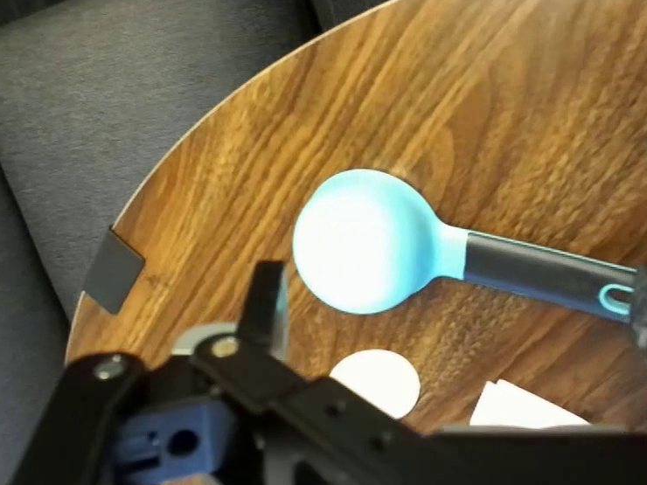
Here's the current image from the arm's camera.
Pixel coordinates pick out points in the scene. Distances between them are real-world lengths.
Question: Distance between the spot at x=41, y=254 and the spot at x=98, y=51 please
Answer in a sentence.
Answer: Measured point to point, the spot at x=41, y=254 and the spot at x=98, y=51 are 20 inches apart.

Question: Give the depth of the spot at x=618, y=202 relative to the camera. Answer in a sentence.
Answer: The scene depth at the spot at x=618, y=202 is 9 inches.

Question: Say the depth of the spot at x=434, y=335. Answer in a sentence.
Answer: The distance from the camera to the spot at x=434, y=335 is 11 inches.

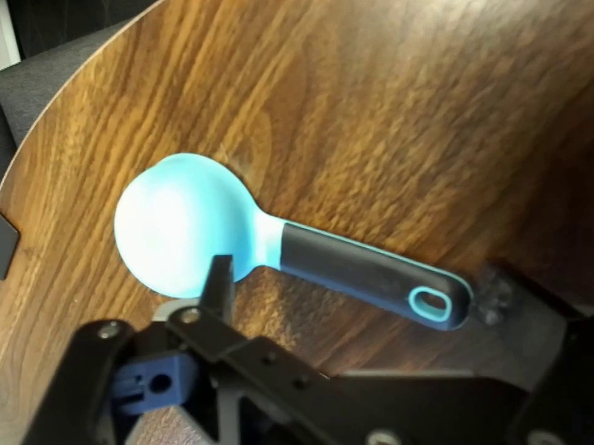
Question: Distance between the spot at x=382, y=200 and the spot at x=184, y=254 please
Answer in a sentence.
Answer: Measured point to point, the spot at x=382, y=200 and the spot at x=184, y=254 are 3 inches apart.

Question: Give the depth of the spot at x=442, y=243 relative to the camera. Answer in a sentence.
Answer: The scene depth at the spot at x=442, y=243 is 6 inches.

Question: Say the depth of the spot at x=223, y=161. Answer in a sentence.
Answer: The distance from the camera to the spot at x=223, y=161 is 7 inches.

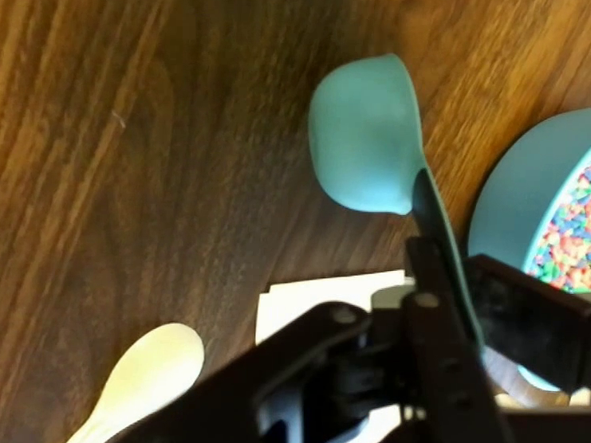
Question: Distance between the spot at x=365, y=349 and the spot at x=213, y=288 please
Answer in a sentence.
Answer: Measured point to point, the spot at x=365, y=349 and the spot at x=213, y=288 are 6 inches apart.

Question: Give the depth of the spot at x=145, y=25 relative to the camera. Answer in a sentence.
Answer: The scene depth at the spot at x=145, y=25 is 8 inches.

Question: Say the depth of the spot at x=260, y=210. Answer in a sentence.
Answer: The distance from the camera to the spot at x=260, y=210 is 10 inches.

